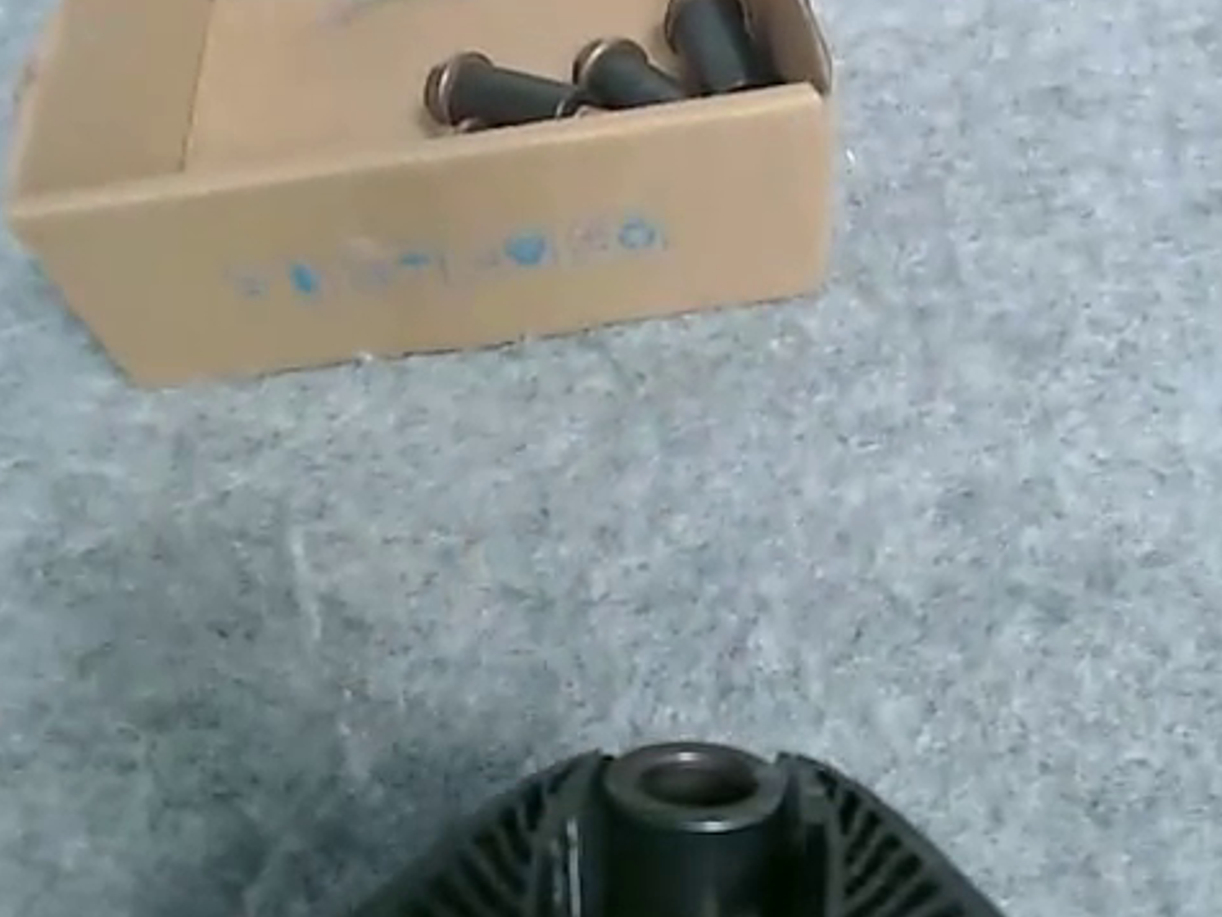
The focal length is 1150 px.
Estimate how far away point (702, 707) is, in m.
0.20
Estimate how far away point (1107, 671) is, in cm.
19.5
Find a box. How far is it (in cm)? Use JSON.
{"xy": [442, 245], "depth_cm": 22.0}
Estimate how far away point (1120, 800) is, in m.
0.18
